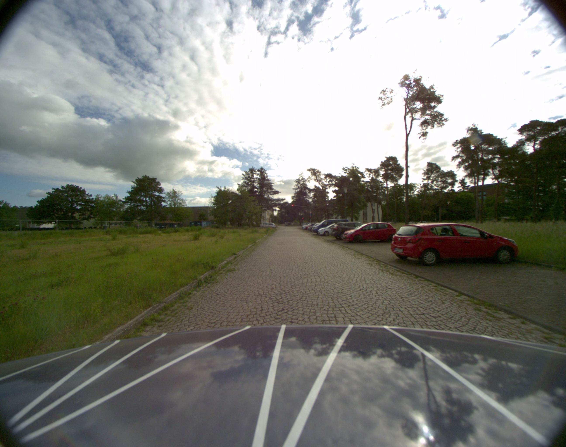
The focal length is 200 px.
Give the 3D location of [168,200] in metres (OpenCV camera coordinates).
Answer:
(-41.42, -9.19, 70.93)

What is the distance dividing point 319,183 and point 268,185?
57.0ft

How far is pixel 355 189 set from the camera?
191 ft

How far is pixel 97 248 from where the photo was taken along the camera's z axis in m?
13.0

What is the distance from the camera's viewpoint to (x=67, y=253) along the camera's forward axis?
10.6 m

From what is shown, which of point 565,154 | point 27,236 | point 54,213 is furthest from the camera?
point 54,213

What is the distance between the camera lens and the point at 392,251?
7.87 meters

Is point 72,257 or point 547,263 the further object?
point 72,257

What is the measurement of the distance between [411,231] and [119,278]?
977 cm

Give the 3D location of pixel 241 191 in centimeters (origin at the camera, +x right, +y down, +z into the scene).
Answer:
(-1013, -817, 4688)

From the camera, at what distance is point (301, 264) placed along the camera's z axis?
7811mm

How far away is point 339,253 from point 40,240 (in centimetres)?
2564

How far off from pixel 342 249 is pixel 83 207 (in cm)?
9592

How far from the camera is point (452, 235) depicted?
22.4 feet

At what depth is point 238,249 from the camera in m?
11.2

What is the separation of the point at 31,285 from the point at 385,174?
55575 mm

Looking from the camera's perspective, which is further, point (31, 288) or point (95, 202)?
point (95, 202)

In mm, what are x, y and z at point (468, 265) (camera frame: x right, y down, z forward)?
(6906, 1502, 7462)

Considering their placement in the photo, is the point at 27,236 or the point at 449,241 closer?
the point at 449,241

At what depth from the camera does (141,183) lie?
6686 cm

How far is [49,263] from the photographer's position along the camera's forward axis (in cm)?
811

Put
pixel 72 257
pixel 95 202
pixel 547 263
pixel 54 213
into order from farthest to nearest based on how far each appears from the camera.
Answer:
pixel 95 202, pixel 54 213, pixel 72 257, pixel 547 263

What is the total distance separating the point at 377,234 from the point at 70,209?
9683cm
